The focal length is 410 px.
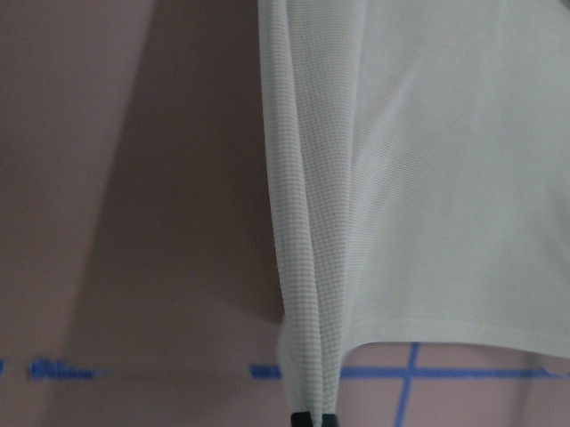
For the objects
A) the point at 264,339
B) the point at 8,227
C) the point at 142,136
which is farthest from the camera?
the point at 264,339

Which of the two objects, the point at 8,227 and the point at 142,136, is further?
the point at 142,136

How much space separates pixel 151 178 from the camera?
253 millimetres

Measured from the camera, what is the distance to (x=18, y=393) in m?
0.229

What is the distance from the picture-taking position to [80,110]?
0.763ft

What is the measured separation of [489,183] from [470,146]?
1.42 inches

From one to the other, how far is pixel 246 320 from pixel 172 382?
0.062 m

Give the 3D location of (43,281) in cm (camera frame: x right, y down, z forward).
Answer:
(-13.5, 3.7, 23.1)

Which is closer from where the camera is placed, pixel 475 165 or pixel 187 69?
pixel 187 69

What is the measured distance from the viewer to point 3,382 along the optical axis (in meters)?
0.226

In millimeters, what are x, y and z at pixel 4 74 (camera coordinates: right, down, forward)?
(-146, -74, 214)

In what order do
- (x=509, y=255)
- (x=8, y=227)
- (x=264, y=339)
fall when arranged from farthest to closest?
(x=509, y=255) → (x=264, y=339) → (x=8, y=227)

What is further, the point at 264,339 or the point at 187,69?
the point at 264,339

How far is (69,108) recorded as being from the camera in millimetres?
230

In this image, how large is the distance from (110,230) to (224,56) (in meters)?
0.132

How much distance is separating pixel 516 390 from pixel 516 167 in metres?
0.214

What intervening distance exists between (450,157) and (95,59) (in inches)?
10.25

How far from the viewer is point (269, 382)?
30.5cm

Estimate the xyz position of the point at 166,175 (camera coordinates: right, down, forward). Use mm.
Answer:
(-74, -25, 258)

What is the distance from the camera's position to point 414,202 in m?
0.319

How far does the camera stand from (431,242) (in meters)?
0.325

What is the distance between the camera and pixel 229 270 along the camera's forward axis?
0.282m
